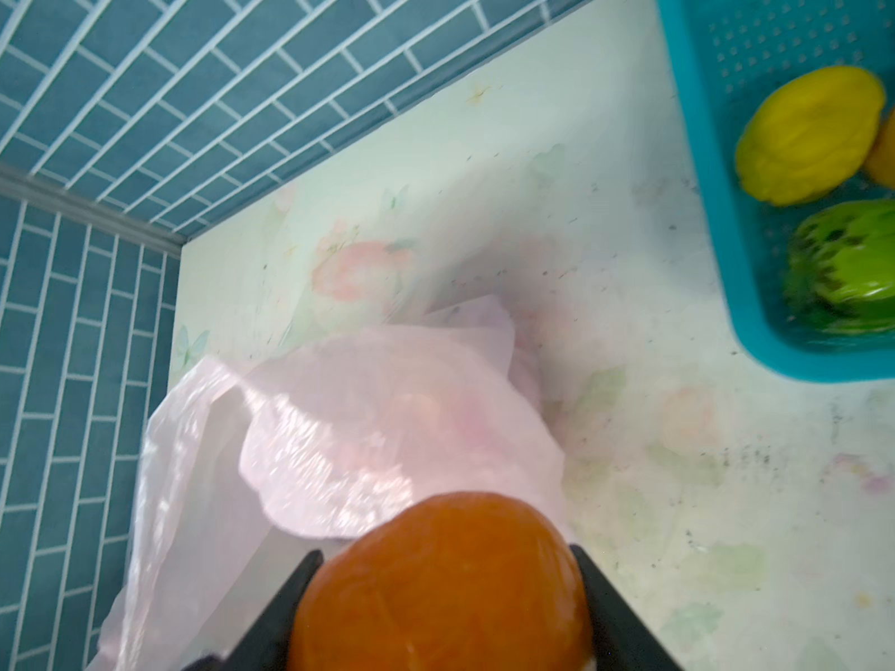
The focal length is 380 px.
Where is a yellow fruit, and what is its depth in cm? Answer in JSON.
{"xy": [812, 129], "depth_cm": 22.7}
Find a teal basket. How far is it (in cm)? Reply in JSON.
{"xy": [741, 45], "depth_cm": 31.2}
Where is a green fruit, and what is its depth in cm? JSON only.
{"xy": [875, 255], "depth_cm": 19.8}
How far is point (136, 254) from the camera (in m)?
0.736
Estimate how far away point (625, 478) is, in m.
0.301
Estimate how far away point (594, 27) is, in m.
0.385
